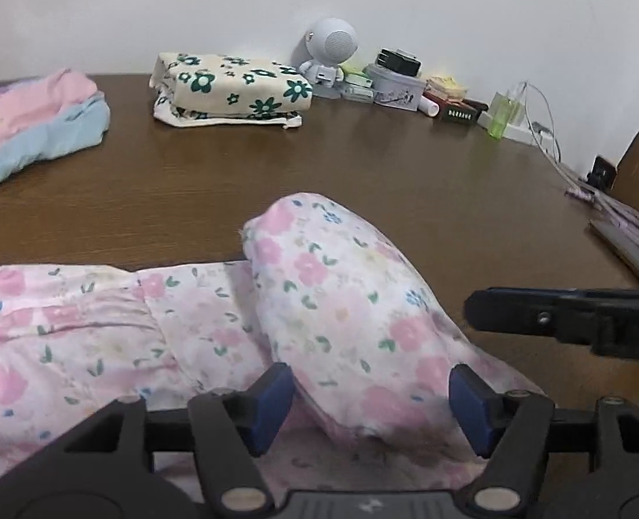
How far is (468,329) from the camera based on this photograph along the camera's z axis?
28.0 centimetres

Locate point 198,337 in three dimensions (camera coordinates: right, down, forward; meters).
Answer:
(-0.056, 0.035, 0.191)

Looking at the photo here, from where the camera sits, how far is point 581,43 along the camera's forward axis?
3.132ft

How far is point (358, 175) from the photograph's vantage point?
44.1 centimetres

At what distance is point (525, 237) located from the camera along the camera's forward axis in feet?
1.430

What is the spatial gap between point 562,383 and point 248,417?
0.798 feet

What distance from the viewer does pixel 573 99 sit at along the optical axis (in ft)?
3.617

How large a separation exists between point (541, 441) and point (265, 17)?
70.5 centimetres

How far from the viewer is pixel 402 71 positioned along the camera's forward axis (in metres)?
0.729

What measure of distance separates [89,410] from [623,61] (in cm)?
163.6

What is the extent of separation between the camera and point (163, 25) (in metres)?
0.551

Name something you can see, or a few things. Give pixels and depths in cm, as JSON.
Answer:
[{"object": "brown table", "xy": [373, 177], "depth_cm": 44.8}, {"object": "pink floral garment", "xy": [338, 293], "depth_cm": 19.7}, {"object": "folded green-flowered cloth", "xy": [234, 96], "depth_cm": 44.4}]

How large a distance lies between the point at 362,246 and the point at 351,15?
2.066ft

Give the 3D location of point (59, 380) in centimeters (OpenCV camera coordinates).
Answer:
(-10.2, 4.5, 14.1)

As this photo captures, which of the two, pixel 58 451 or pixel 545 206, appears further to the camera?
pixel 545 206

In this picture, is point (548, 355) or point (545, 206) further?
point (545, 206)

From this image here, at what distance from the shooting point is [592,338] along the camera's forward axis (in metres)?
0.139
